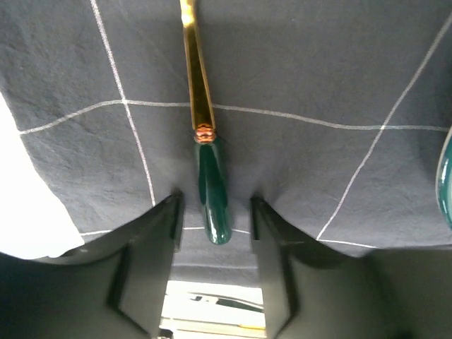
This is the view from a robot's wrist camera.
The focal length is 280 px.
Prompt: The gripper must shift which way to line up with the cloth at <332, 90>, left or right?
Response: right

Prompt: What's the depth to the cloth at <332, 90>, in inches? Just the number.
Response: 3.6

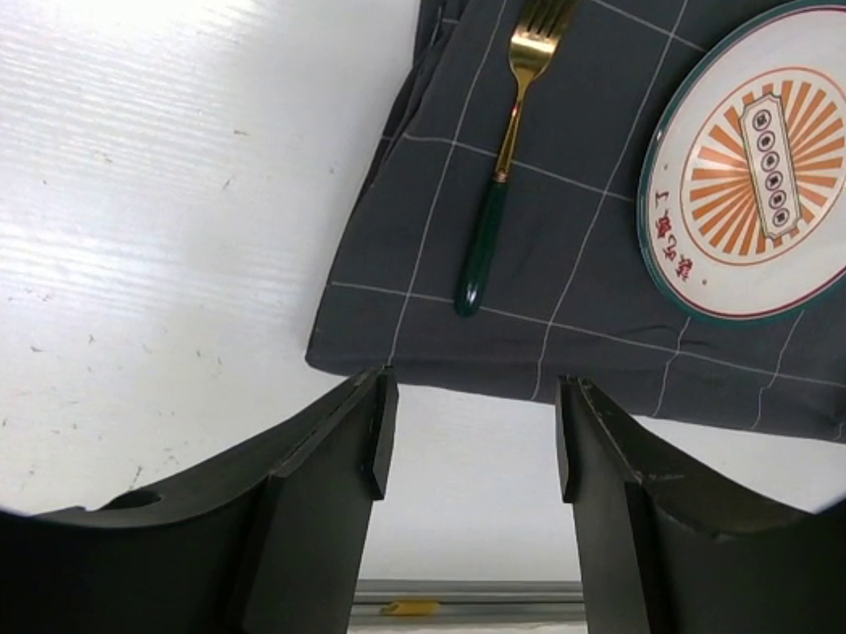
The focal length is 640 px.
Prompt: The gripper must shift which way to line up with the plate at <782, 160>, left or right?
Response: right

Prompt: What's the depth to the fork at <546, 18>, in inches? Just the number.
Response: 12.2

